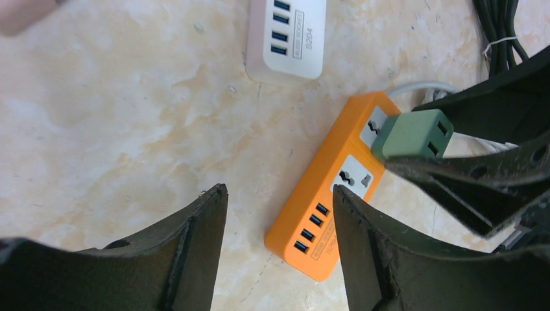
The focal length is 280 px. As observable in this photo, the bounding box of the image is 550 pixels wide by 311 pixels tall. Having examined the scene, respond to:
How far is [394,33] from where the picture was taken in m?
0.282

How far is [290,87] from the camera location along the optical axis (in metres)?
0.228

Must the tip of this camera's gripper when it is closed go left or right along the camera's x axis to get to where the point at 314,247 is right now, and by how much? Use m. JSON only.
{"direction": "right", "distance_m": 0.026}

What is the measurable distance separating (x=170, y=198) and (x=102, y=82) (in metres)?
0.084

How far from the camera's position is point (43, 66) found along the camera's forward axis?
15.6cm

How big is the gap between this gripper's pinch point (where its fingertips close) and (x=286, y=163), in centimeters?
8.1

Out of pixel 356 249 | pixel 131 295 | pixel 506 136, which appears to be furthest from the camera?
pixel 506 136

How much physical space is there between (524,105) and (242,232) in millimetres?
206

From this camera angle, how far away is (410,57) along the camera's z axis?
0.294 metres

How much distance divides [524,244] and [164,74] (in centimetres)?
50.2

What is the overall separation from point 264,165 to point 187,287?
0.138 meters

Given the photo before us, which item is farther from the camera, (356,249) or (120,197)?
(120,197)

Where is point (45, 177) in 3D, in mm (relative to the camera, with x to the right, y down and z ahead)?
(-133, 13, 158)

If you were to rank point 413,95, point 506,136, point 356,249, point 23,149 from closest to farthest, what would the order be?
point 356,249 → point 23,149 → point 506,136 → point 413,95

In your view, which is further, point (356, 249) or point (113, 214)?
point (113, 214)

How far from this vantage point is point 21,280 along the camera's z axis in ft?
0.116

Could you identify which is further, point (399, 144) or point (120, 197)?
point (399, 144)

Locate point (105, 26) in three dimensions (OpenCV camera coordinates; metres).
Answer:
(-0.107, -0.079, 0.170)

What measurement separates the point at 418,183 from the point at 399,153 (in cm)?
2.6

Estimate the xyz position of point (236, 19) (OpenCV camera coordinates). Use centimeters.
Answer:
(-3.2, -10.1, 20.7)

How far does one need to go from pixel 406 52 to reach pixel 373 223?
0.257 meters

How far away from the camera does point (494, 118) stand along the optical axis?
0.632 ft

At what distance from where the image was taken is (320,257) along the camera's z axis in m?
0.208

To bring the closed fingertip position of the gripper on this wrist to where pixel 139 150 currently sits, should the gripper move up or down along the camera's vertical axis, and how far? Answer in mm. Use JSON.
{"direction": "up", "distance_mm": 22}

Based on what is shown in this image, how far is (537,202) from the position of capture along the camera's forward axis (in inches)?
4.83

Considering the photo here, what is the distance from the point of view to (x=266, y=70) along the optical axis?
192 millimetres

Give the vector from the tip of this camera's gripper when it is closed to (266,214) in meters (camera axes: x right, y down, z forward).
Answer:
(-0.011, 0.027, 0.072)
